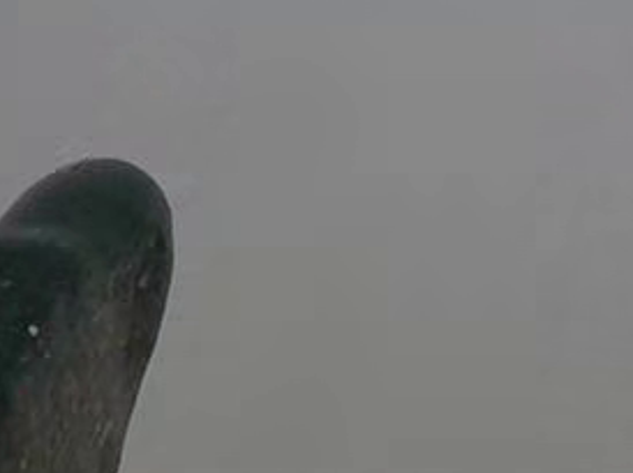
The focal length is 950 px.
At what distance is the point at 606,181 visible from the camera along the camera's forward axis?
330 mm

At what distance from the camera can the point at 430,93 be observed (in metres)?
0.299

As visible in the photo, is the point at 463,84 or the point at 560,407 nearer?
the point at 463,84

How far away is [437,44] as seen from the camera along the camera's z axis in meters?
0.286

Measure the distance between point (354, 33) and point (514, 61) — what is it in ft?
0.173

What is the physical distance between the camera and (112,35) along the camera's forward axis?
10.95 inches

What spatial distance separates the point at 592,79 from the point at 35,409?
0.859 ft

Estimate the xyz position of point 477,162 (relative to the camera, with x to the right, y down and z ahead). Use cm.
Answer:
(5.6, -2.6, 32.1)

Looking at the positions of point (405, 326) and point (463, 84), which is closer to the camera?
point (463, 84)

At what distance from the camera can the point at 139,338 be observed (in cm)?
9.9

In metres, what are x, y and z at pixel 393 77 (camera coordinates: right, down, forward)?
(0.025, -0.050, 0.294)

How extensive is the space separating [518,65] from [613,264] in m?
0.105

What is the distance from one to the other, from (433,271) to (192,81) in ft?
0.396

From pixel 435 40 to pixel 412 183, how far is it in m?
0.059

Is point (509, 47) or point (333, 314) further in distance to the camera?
point (333, 314)

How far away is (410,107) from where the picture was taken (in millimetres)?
302

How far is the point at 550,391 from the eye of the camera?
1.347ft

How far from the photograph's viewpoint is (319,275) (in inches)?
13.89

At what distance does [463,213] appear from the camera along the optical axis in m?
0.336

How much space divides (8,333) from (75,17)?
8.70 inches

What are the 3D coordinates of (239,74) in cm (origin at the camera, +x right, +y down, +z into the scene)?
(-2.3, -5.0, 29.0)
